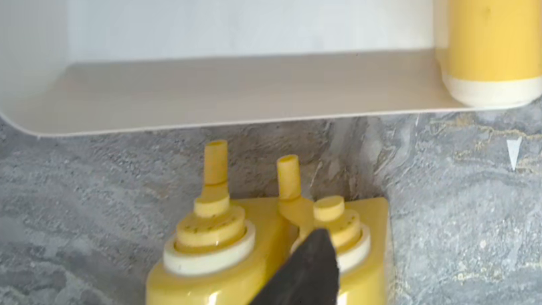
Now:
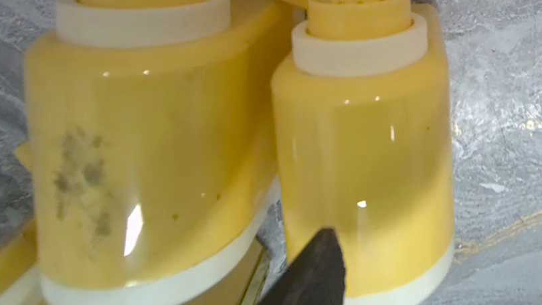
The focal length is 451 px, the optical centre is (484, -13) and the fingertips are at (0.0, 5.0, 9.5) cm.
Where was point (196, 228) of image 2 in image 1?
out of view
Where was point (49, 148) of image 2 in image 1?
out of view
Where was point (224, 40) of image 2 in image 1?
[253, 260]
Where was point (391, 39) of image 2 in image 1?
[346, 253]
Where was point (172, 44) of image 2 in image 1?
[225, 268]
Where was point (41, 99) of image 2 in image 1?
out of view
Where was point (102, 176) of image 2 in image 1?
out of view
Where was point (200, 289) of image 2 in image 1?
out of view
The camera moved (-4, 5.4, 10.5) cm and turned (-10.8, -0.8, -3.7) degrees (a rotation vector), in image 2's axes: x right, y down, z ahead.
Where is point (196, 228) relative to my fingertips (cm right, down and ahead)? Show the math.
In image 1: out of view, so can't triangulate
Depth by eye: about 10.6 cm
Right of the camera: about -6.8 cm
Down from the camera: about 5.3 cm
From the fingertips = (right, down, depth) - fingertips = (-6.8, 5.3, 10.6) - (0.0, 5.0, 9.5) = (-6.8, 0.3, 1.1) cm
Is that point where the fingertips would close? no
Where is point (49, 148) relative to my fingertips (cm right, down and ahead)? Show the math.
In image 1: out of view, so can't triangulate
Depth by eye: about 9.5 cm
Right of the camera: about -9.2 cm
Down from the camera: about 3.2 cm
From the fingertips = (right, down, depth) - fingertips = (-9.2, 3.2, 9.5) - (0.0, 5.0, 9.5) = (-9.2, -1.8, 0.0) cm
Is that point where the fingertips would close? no
